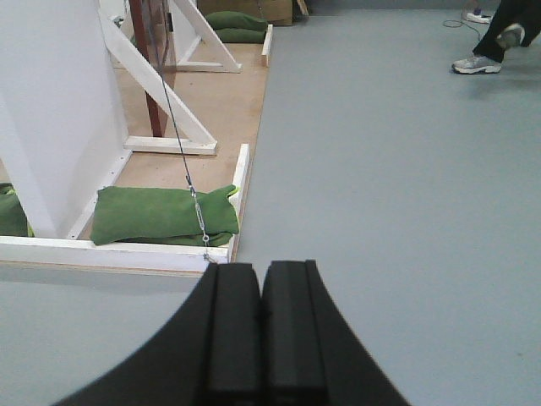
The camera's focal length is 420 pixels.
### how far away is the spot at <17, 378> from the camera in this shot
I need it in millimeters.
The camera is 1017 millimeters from the spot at <17, 378>.

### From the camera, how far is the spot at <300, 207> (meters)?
Its depth is about 1.538 meters.

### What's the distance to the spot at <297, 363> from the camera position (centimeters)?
Approximately 9.0 centimeters.

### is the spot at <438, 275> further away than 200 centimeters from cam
No.

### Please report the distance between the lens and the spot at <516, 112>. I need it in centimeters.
Roughly 215.2 centimeters.

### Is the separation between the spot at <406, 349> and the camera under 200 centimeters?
Yes.

